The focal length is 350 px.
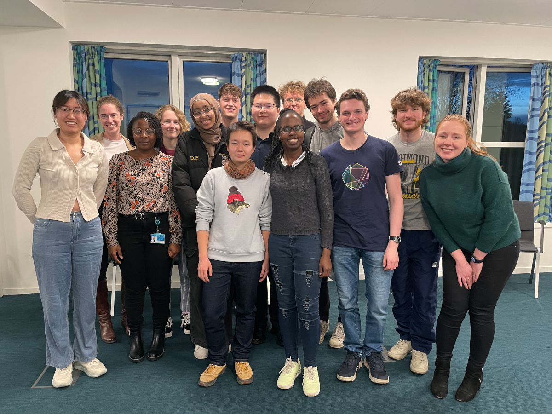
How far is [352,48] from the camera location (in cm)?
386

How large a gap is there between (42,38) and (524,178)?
5518 millimetres

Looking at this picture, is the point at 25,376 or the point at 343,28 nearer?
the point at 25,376

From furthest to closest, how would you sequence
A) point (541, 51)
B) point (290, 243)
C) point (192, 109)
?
point (541, 51) → point (192, 109) → point (290, 243)

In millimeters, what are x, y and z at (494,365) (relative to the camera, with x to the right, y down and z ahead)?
(1466, 1065, 2342)

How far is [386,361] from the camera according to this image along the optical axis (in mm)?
2379

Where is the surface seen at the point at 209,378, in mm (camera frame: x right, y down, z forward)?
(-399, 1036, 2113)

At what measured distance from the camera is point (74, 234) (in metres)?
2.04

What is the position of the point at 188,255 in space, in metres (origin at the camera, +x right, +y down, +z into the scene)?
(-0.57, 0.32, 2.29)

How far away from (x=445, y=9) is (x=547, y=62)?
166cm

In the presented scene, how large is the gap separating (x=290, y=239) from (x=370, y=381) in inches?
41.9

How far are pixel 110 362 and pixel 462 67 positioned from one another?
4.86 m

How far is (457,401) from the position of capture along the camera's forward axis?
1.98m

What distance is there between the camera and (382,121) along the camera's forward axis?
13.2 feet

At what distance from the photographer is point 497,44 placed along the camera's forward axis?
4062 millimetres

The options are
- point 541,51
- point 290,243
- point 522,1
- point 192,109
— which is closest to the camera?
point 290,243

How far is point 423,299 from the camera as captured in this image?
2.19 meters

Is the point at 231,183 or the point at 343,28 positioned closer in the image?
the point at 231,183

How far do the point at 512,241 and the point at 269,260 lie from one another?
4.29 ft

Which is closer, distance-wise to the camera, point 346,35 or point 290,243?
point 290,243

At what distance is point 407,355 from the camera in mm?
2451

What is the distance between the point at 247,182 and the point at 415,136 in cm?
112

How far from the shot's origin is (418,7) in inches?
140
